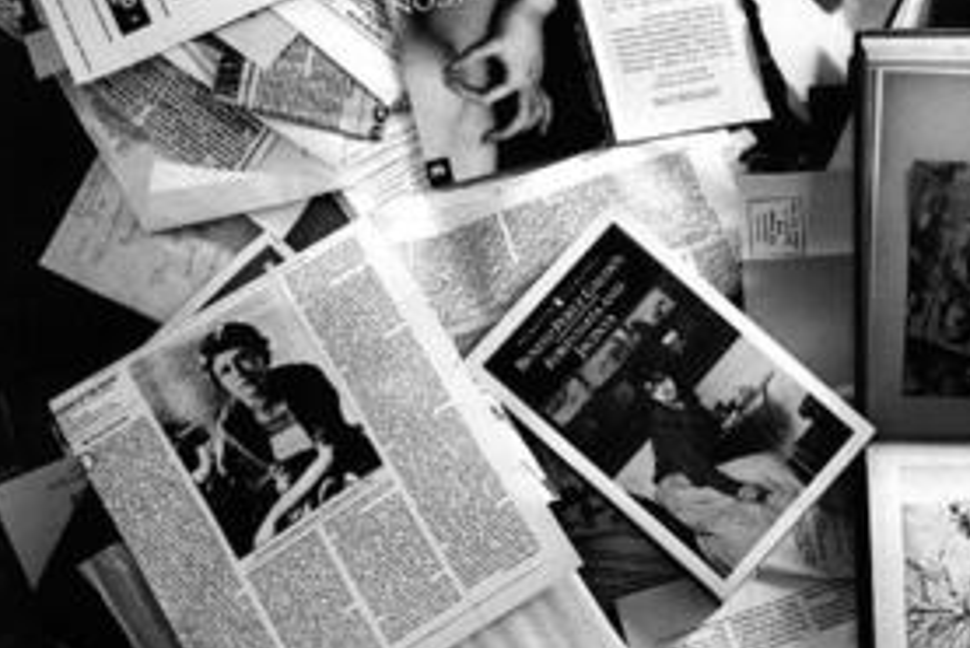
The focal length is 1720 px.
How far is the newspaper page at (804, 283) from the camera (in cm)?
101.6
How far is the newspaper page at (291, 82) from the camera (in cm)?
102.6
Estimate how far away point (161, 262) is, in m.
1.042
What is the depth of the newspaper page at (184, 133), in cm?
102.7
